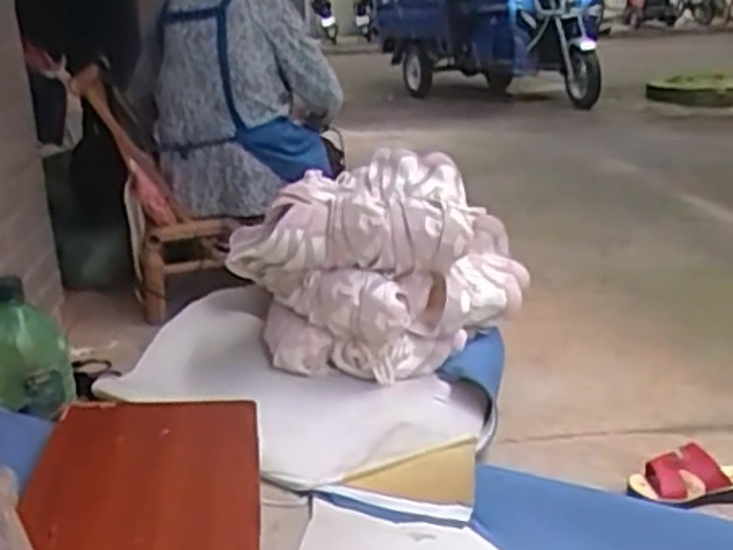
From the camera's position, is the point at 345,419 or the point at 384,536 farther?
the point at 345,419

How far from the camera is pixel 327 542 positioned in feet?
4.14

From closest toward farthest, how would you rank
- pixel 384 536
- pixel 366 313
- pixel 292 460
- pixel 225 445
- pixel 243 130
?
pixel 225 445, pixel 384 536, pixel 292 460, pixel 366 313, pixel 243 130

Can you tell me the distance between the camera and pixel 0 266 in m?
1.58

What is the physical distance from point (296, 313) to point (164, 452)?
0.76m

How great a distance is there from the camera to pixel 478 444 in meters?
1.45

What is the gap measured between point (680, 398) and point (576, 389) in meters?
0.18

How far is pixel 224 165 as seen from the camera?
78.55 inches

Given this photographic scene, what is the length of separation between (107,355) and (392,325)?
64.9cm

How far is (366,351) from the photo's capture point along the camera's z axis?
1707 mm

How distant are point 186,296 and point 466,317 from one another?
0.70m

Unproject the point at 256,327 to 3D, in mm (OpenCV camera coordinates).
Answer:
(-232, 111, 1900)

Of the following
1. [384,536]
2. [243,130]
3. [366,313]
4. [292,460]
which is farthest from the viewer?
[243,130]

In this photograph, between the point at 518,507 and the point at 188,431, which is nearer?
the point at 188,431

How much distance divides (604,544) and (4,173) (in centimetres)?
122.7

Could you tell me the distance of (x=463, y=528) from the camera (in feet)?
4.22

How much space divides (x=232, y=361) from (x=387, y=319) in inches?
15.81

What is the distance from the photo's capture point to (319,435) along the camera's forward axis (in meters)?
1.53

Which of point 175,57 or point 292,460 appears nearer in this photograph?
point 292,460

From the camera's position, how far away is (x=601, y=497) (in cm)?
129.5

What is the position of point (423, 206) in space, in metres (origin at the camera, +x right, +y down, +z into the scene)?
(0.102, -0.124, 1.615)

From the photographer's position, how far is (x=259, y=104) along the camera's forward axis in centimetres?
194.1

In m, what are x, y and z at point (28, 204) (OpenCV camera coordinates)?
(-0.671, -0.140, 1.789)
